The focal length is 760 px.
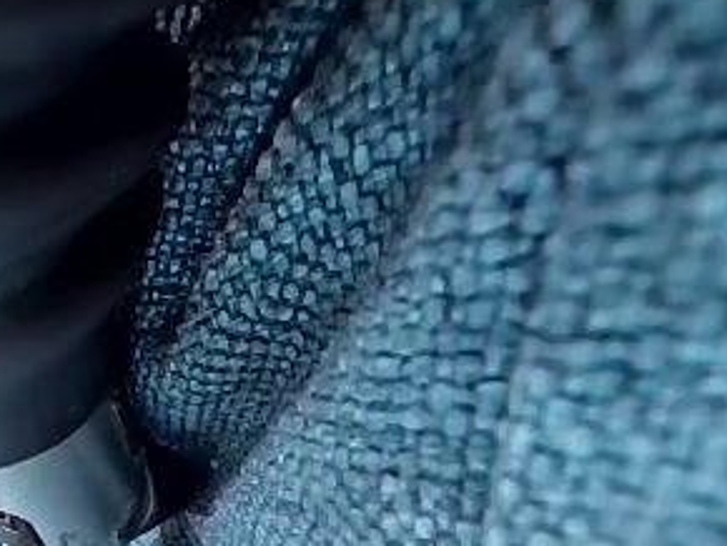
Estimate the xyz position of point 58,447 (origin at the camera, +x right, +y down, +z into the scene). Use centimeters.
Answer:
(-3.0, 1.7, 7.1)

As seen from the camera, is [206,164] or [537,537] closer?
[537,537]

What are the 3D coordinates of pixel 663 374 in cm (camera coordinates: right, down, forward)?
(1.5, 0.5, 4.0)

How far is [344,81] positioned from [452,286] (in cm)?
1.8

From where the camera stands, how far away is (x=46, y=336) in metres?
0.062

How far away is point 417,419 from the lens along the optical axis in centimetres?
4.8

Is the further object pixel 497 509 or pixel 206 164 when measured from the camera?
pixel 206 164

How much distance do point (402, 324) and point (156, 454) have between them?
0.042 metres

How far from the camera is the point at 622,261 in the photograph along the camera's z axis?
0.136ft

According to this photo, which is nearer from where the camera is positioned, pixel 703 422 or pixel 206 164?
pixel 703 422

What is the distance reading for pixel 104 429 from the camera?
7.4 cm

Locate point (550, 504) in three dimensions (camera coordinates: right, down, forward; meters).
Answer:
(0.010, 0.013, 0.042)

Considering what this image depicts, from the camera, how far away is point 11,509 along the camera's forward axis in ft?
0.244

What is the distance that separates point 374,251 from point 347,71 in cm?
1.3

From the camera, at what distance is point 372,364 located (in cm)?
5.0

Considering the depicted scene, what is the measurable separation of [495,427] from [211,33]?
1.59 inches

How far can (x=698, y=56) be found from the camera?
41mm

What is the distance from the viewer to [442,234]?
0.154 feet

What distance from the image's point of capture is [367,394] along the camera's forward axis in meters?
0.050

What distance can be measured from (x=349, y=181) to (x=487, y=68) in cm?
1.2
